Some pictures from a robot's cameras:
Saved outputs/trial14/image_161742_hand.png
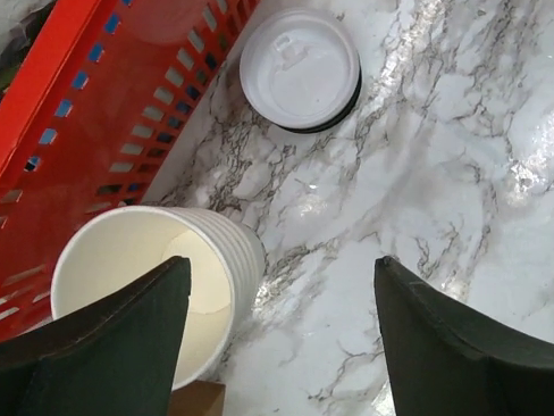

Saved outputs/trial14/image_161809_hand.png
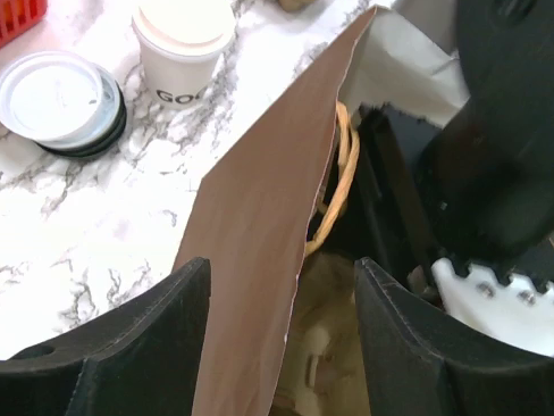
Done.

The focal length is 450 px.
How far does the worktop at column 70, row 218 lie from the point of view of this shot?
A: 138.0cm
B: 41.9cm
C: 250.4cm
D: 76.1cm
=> B
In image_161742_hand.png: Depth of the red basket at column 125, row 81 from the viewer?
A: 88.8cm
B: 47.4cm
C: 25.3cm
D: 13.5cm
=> C
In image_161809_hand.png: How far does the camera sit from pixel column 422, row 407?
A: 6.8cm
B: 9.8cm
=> A
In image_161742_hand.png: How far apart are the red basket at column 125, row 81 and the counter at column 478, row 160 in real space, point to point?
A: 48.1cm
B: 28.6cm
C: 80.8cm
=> B
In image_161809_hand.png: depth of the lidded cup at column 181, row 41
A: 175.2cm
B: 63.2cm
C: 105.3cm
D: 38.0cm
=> D
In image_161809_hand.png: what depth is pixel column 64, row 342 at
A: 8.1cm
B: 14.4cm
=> A
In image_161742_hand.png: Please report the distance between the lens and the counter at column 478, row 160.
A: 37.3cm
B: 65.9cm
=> A
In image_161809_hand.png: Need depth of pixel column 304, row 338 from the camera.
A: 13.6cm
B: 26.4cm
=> B
